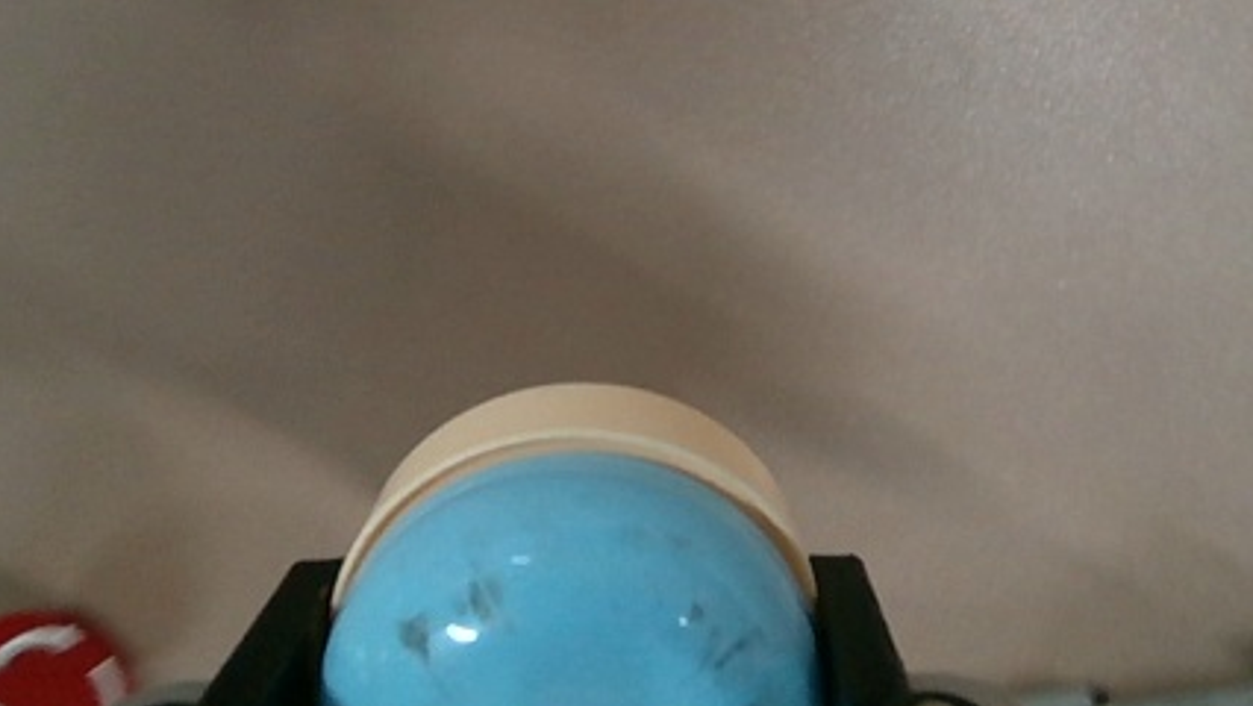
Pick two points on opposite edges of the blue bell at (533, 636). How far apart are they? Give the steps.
True size ≈ 5.2 cm
Edges: (330, 636), (813, 636)
Size in pixels = 813 - 330 = 483 px
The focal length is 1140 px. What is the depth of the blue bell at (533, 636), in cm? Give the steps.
Distance from the camera = focal length × true size / size in pixels = 1140 × 5.2 / 483 = 12.3 cm
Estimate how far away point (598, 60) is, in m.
0.19
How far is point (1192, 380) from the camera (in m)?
0.19
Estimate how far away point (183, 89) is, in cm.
19.1
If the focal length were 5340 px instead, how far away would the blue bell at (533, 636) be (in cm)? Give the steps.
Distance from the camera = focal length × true size / size in pixels = 5340 × 5.2 / 483 = 57.5 cm
